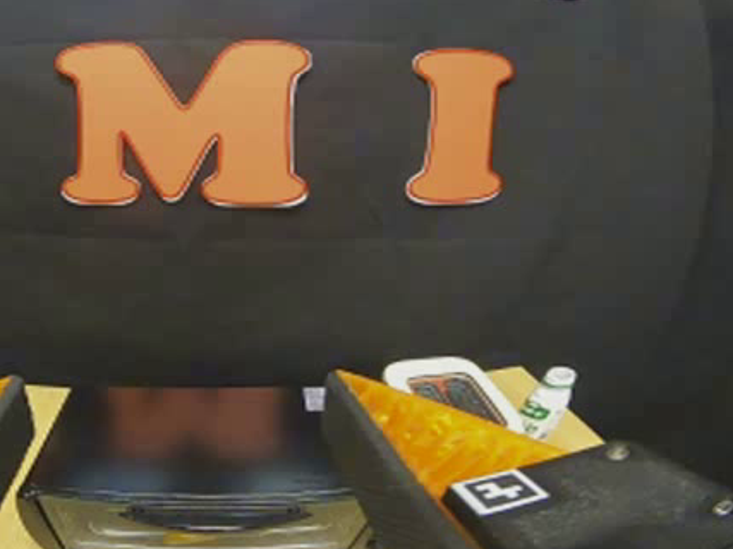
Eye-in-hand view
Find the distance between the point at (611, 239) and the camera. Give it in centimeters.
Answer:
102.0 centimetres, roughly.
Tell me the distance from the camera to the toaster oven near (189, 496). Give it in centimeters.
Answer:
Roughly 44.5 centimetres.
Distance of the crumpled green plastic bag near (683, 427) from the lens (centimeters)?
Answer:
No crumpled green plastic bag in view, so I can't say.
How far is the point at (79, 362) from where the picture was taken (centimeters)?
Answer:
About 92.2 centimetres from the camera.
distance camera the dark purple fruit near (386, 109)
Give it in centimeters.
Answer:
The camera can't see the dark purple fruit from here.
